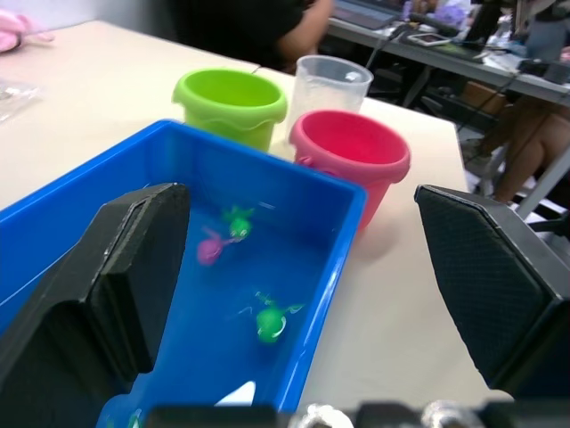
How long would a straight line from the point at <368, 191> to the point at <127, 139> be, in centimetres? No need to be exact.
20 cm
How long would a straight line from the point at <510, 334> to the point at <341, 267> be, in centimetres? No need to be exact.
15 cm
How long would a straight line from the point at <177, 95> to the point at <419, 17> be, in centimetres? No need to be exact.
122 cm
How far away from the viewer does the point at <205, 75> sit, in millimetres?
379 mm
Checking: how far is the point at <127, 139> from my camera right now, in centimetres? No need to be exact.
28 cm
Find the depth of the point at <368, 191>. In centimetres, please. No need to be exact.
31 cm
